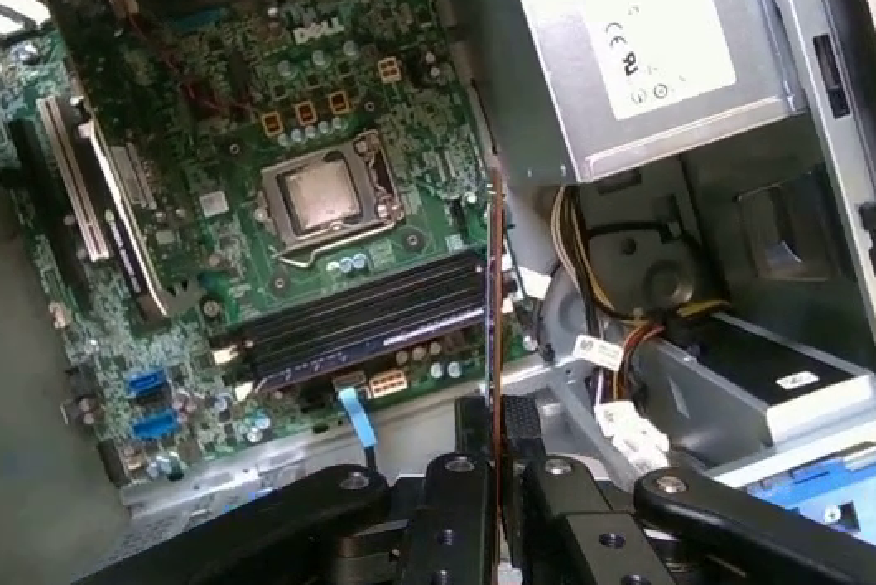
Question: Quick one: the processor socket at (332, 198) narrower than 4 cm? Return a boolean.
Answer: False

Question: what move in the camera's directions, left/right, up/down and forward/back, gets the processor socket at (332, 198) to where the motherboard at (247, 184) is? [cm]
Answer: 4.6 left, 0.7 up, 0.2 forward

